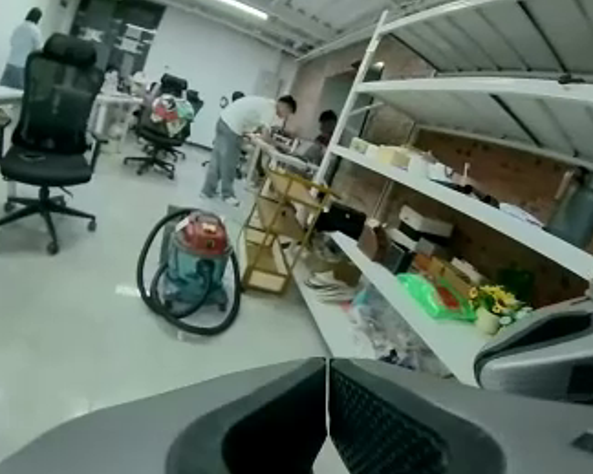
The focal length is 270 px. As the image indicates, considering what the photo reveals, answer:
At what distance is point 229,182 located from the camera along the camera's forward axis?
3.161m

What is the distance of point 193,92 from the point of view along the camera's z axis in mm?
4091

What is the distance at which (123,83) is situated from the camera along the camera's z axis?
3.571 metres

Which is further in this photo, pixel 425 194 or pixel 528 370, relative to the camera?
pixel 425 194

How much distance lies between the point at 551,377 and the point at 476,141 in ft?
5.876

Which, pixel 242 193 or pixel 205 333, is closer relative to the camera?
pixel 205 333

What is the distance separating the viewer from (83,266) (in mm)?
1383

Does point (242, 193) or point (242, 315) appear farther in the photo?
point (242, 193)

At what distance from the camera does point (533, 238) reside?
580 mm

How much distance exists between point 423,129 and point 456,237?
90.6 centimetres

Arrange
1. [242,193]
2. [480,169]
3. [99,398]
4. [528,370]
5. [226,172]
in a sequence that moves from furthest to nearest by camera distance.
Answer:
1. [242,193]
2. [226,172]
3. [480,169]
4. [99,398]
5. [528,370]

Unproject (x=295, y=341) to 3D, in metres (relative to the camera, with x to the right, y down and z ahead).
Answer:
(-0.011, 0.579, 1.501)

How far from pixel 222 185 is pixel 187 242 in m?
1.958

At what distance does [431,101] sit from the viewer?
1239mm

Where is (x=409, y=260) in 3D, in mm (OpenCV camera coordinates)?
(497, 109, 1170)

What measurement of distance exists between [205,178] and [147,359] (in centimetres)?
240.7

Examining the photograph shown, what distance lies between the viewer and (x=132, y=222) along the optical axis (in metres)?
2.029

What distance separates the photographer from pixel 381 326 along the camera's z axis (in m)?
1.443

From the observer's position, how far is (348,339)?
1353 mm

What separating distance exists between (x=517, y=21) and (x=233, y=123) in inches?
99.27

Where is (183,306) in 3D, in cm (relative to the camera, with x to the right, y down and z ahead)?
(-59.4, 36.7, 141.8)

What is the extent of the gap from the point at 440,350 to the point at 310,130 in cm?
379.8

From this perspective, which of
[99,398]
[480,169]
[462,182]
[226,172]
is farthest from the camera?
[226,172]
